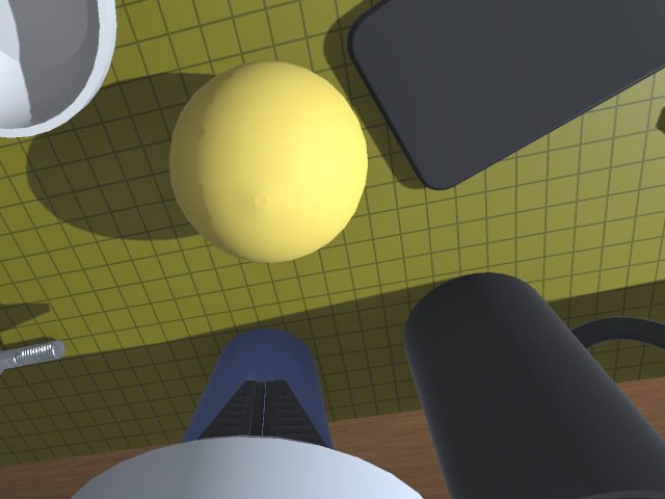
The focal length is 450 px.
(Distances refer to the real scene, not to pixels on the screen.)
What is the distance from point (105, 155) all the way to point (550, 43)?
7.07 inches

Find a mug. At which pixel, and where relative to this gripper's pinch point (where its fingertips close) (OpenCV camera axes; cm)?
[546, 399], offset (8.9, 0.7, 1.6)

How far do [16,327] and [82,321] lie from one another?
0.122 feet

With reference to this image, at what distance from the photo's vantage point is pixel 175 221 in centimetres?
20.0

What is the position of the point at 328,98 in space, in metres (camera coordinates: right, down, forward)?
(-0.001, -0.045, 0.135)

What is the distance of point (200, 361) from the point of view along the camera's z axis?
0.783 feet

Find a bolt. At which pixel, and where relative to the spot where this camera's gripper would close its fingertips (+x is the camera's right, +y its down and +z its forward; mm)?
[12,358], offset (-145, 14, 81)

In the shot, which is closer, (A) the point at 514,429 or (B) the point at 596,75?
(A) the point at 514,429

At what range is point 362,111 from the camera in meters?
0.184

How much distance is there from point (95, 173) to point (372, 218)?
0.410 feet

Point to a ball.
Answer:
(268, 161)

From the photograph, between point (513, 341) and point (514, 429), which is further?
point (513, 341)

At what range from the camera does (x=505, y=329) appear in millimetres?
184

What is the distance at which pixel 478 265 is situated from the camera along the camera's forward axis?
0.722ft

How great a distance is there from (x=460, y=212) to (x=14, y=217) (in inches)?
8.08

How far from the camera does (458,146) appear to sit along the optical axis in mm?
184

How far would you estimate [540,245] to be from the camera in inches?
8.54

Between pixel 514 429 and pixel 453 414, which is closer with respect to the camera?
pixel 514 429

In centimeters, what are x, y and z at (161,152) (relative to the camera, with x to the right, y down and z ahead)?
(-7.3, -4.2, 18.5)

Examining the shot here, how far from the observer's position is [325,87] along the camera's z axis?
0.452 feet
